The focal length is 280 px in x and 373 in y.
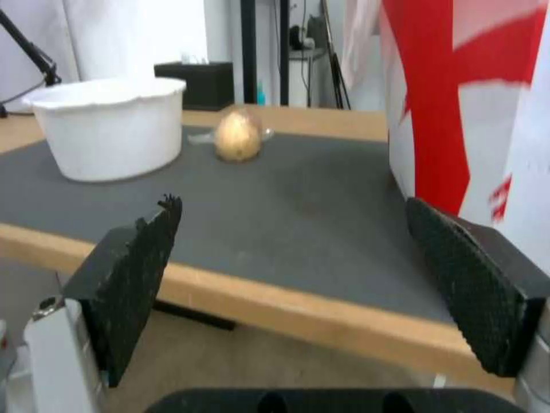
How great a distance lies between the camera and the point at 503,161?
18.5cm

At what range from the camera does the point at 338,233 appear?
0.325 meters

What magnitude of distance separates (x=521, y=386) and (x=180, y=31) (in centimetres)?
101.6

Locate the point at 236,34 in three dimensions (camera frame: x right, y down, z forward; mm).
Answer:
(-160, -492, 1067)

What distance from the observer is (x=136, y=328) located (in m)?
0.091

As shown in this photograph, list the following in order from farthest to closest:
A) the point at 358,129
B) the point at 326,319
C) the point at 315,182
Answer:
1. the point at 358,129
2. the point at 315,182
3. the point at 326,319

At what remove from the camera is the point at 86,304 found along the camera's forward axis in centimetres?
7.2

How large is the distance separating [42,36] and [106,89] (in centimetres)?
70.6

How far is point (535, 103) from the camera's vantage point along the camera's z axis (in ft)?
0.559

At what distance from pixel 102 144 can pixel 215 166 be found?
0.546ft

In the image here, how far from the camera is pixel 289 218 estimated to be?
350 millimetres

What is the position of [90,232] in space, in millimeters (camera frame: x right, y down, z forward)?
(-228, 24, 336)

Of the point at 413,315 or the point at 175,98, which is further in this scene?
the point at 175,98

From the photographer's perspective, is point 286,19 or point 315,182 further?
point 286,19

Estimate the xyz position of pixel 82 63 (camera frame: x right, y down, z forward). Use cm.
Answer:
(-73.1, -39.9, 103.5)

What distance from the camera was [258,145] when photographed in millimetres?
507

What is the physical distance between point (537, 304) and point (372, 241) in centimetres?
24.6

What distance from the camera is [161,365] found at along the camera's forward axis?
114.7 centimetres

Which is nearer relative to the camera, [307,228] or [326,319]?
[326,319]

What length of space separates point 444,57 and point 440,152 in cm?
5.4

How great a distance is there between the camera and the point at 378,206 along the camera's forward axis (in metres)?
0.369

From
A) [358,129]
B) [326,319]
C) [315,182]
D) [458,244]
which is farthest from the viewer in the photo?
[358,129]

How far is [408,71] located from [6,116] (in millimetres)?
1042
